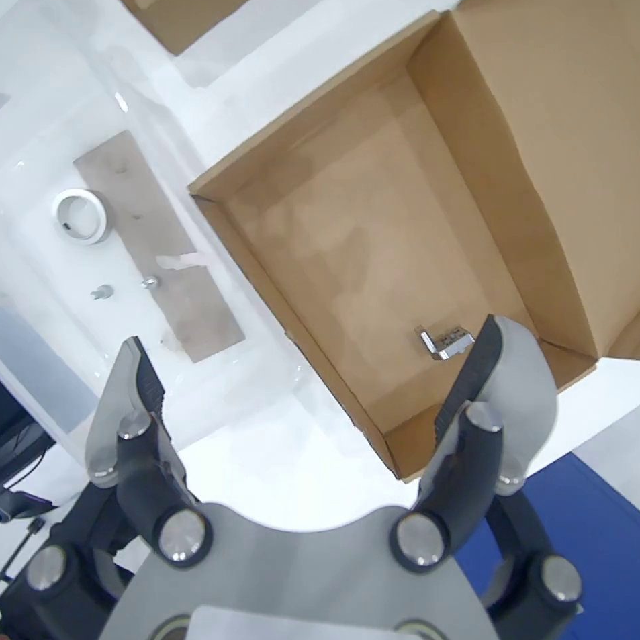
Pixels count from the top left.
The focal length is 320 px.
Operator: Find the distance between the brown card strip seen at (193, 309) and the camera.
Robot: 31.6 cm
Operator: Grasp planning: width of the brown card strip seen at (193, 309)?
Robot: 5.9 cm
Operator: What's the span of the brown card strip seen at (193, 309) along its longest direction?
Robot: 21.8 cm
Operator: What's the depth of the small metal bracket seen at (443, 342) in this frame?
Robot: 32.1 cm
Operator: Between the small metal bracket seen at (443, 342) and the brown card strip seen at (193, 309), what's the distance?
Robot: 25.0 cm
